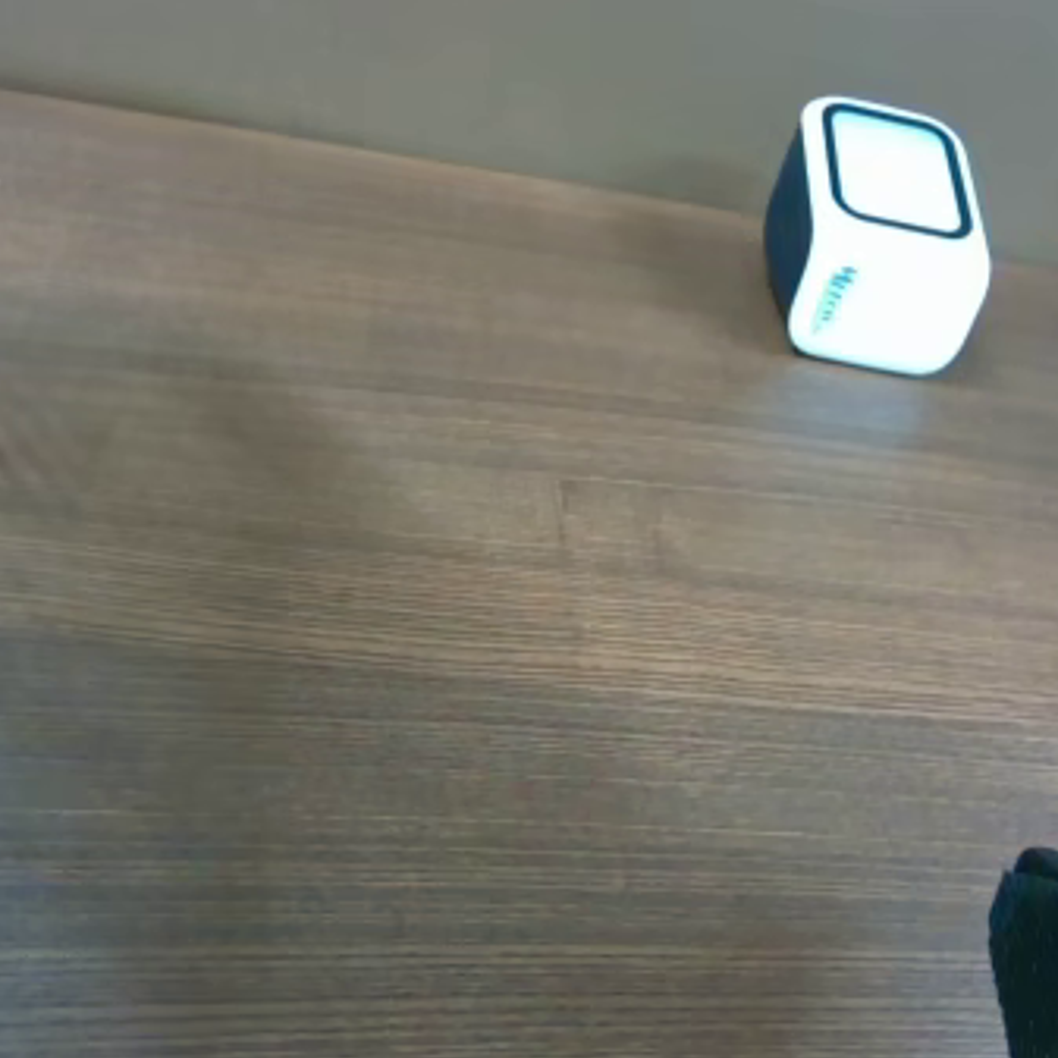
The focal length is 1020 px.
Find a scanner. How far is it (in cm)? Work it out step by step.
Pixel: (886, 237)
Opposite edges: (768, 215), (990, 260)
Size in the image = sqrt((990 - 768)^2 + (260 - 215)^2) = 227 px
True size ≈ 11.1 cm
Depth = focal length * true size / size in the image = 1020 * 11.1 / 227 = 49.9 cm
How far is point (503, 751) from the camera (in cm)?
28.9
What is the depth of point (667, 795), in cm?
28.9
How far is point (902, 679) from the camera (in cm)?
34.3
